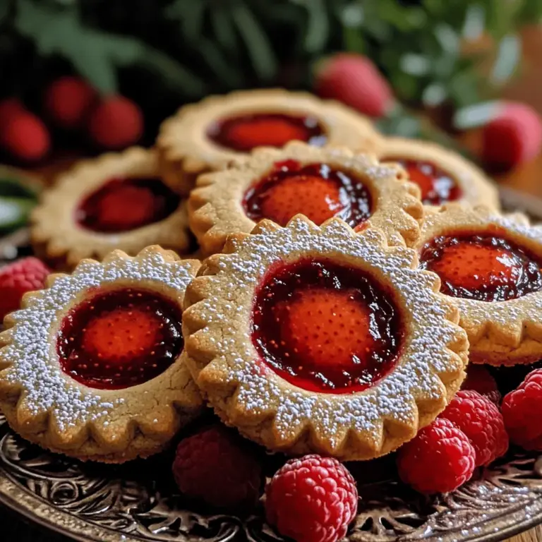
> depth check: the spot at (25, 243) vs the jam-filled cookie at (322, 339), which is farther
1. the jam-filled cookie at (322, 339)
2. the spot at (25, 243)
2
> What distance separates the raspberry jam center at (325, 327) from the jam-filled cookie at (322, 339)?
0.3 cm.
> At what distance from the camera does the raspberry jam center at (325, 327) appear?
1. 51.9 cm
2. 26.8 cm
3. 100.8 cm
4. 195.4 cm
2
